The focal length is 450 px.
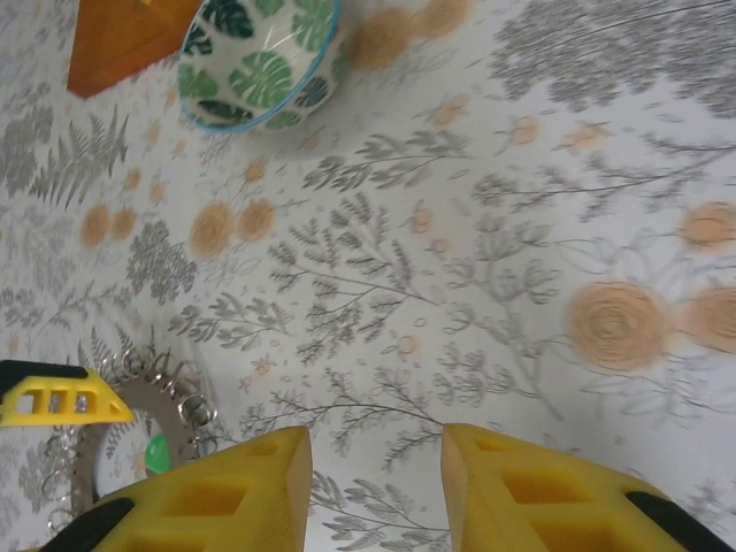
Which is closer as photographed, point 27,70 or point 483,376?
point 483,376

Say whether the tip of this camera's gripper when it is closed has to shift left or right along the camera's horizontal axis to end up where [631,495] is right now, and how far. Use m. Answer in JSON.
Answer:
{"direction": "right", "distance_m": 0.035}

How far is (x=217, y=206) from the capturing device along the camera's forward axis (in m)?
0.324

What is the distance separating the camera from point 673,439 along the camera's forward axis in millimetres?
175

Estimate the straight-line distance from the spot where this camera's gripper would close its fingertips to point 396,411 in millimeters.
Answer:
142

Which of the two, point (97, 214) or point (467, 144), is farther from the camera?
point (97, 214)

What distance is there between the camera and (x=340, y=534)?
23.0cm

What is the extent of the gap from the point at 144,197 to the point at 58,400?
0.677ft

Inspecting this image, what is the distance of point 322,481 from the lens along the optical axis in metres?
0.241

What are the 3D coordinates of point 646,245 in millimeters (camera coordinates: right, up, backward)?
(120, 13, -193)

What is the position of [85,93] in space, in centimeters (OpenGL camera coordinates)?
(-28.1, 17.9, -43.7)

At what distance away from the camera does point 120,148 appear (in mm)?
400

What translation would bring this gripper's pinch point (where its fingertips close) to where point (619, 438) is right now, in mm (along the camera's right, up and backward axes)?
(101, -32, -90)

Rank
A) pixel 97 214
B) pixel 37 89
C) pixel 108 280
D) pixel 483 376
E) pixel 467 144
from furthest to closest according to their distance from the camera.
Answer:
pixel 37 89 → pixel 97 214 → pixel 108 280 → pixel 467 144 → pixel 483 376

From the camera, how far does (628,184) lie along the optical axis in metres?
0.202

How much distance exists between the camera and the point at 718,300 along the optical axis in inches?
7.00

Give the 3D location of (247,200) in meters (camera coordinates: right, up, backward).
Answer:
(-0.086, 0.052, -0.311)

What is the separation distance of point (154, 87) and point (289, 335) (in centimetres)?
27.6

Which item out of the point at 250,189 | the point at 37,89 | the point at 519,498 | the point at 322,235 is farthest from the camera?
the point at 37,89

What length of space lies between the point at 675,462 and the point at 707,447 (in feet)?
0.042

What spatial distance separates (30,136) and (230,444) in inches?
17.35

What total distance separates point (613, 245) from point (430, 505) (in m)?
0.147

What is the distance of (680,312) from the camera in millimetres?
183

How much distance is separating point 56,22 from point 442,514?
2.114ft

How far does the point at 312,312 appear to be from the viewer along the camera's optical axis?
0.266m

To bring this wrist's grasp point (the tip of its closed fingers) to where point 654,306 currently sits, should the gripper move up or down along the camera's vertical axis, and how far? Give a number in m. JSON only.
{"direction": "up", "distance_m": 0.023}

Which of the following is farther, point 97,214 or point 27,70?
point 27,70
